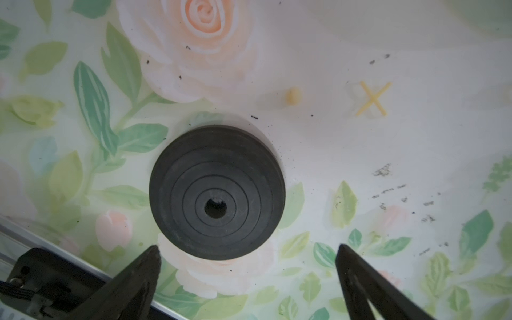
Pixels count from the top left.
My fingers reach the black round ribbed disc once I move 0.025 meters left, 0.010 meters up and 0.050 meters forward.
